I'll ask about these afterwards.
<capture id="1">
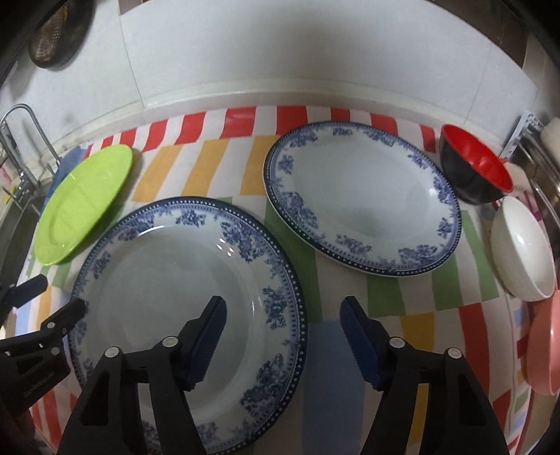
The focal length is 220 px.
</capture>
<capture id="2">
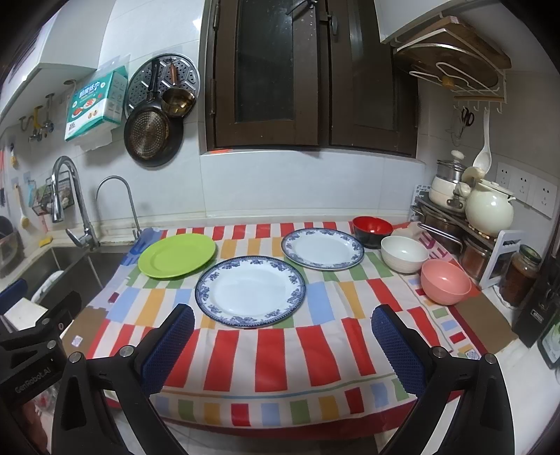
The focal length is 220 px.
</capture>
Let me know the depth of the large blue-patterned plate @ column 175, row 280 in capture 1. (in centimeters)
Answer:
15.6 cm.
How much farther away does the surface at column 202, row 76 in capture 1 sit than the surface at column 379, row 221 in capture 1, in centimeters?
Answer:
5.8 cm.
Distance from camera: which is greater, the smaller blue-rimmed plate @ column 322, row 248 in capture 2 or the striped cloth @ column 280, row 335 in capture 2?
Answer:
The smaller blue-rimmed plate.
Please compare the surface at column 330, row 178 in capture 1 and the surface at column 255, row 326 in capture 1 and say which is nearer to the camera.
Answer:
The surface at column 255, row 326 in capture 1.
